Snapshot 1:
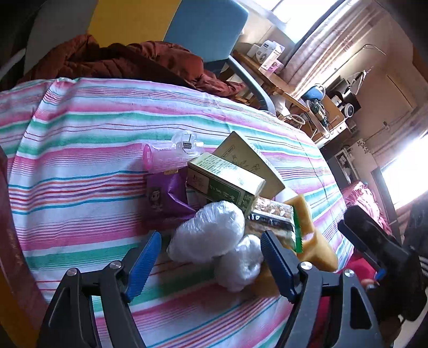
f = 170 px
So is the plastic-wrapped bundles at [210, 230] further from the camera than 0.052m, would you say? Yes
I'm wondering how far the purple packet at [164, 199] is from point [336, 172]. 2.742m
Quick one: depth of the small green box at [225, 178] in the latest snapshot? 0.138m
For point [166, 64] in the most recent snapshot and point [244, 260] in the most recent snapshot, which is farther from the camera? Point [166, 64] in the most recent snapshot
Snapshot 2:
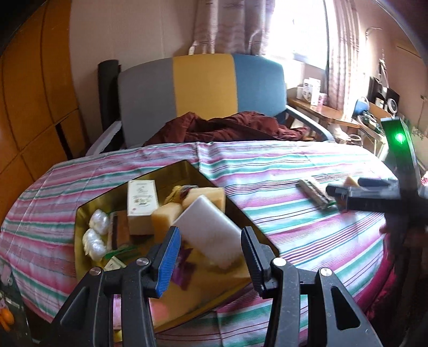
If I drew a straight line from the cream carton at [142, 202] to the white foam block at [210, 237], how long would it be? 0.130m
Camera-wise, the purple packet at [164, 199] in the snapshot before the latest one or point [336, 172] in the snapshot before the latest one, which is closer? The purple packet at [164, 199] in the snapshot before the latest one
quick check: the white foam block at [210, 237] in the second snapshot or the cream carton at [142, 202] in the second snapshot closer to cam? The white foam block
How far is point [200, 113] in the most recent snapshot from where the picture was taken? 0.916m
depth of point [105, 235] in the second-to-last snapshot 0.123m
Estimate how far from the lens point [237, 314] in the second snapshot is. 0.165m
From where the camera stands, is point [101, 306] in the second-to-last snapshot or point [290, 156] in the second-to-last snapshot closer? Point [101, 306] in the second-to-last snapshot
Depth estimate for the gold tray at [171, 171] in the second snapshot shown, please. 0.342m
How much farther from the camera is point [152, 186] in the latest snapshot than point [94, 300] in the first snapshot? 0.204m
